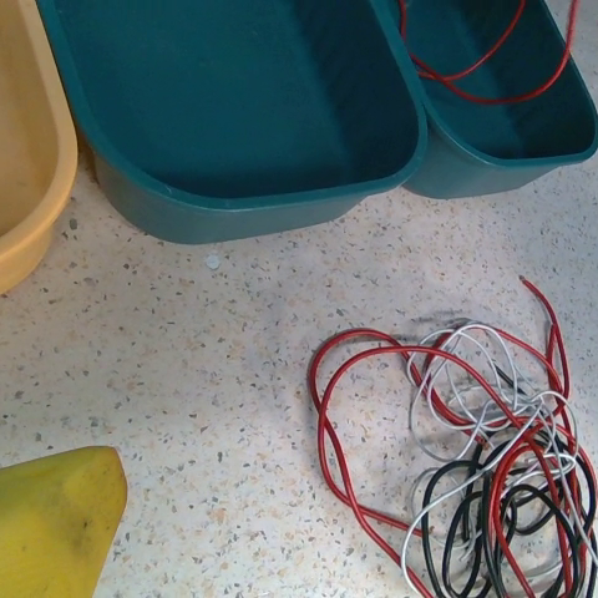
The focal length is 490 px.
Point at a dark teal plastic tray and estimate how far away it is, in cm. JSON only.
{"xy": [238, 118], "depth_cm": 27.3}
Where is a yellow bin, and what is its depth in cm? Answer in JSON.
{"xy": [16, 137], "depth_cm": 21.5}
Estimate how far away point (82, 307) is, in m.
0.210
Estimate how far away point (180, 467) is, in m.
0.207
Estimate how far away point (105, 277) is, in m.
0.218
